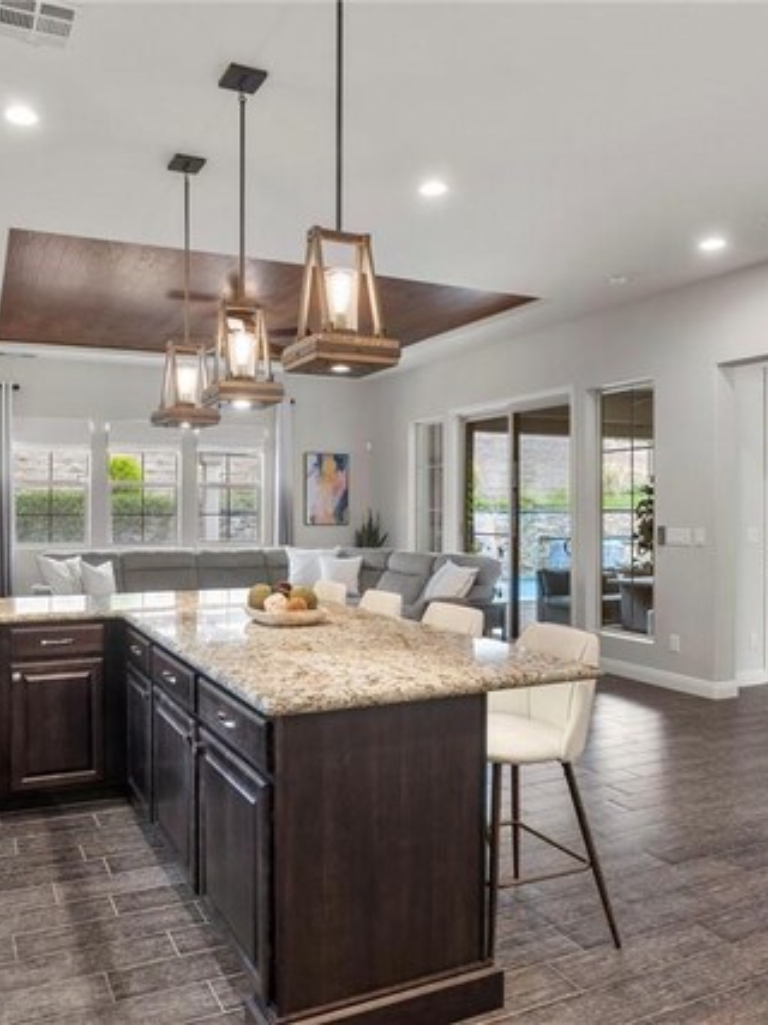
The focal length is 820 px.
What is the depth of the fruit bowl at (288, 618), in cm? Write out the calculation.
Endpoints: (250, 618), (328, 618)
Actual span: about 29.1 cm
Span in pixels = 328 - 250 = 78 px
Distance = focal length * actual span / span in pixels = 820 * 29.1 / 78 = 305.9 cm
